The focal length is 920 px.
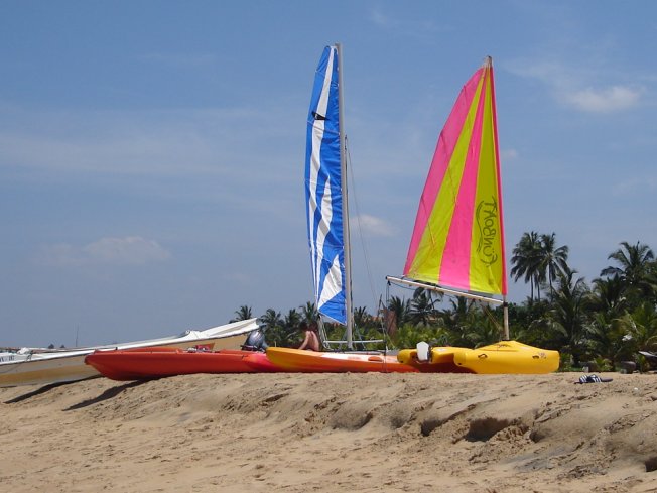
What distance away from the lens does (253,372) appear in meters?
14.7

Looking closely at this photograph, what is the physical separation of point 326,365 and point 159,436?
137 inches

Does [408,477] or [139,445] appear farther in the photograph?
[139,445]

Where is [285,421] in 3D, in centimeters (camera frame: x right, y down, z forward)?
(-46, 190, 1001)

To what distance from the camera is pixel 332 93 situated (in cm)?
1988

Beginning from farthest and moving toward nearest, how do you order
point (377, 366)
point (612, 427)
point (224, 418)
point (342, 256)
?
point (342, 256)
point (377, 366)
point (224, 418)
point (612, 427)

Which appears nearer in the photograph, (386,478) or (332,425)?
(386,478)

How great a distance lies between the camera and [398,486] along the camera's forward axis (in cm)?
666

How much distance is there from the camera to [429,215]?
14.8 metres

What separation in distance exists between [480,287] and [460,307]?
34524mm

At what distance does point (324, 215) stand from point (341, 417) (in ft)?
33.5

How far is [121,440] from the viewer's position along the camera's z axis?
35.9 ft

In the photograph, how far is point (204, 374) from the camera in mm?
14788

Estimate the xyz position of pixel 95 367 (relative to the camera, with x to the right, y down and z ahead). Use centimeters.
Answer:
(-406, 210, 1604)

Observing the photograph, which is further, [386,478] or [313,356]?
[313,356]

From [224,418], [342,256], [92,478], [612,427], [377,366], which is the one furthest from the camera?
[342,256]

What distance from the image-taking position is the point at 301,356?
13.8 metres

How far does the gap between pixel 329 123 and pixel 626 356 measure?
645 inches

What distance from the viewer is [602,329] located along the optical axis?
32930mm

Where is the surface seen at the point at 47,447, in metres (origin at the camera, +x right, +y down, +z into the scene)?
(-3.38, 2.42, 11.11)

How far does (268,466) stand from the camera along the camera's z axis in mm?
8074

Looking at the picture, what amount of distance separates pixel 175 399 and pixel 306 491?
20.4 feet

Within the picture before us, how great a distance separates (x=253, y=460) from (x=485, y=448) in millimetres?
2357
